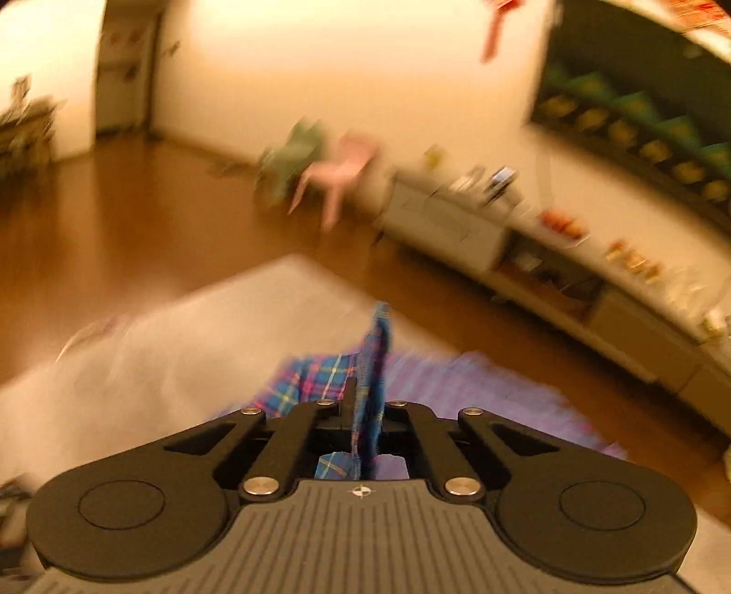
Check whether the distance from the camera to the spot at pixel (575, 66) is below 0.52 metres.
nope
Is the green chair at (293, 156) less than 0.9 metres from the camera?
nope
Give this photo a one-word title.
Indoors
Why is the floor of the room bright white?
The floor isn't white; it's brown.
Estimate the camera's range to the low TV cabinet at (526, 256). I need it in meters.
approx. 1.52 metres
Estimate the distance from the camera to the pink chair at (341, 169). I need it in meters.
approx. 2.08 metres
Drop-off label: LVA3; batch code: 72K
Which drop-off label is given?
The drop-off label is LVA3.
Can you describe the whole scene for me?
A black and grey gripper is holding up a piece of checked cloth above a pale surface, with a purple cloth lying just behind it. Beyond that is a room with a shiny brown floor, two small chairs and a long low cabinet along the wall. A large dark screen hangs above the cabinet, and the background is blurry.
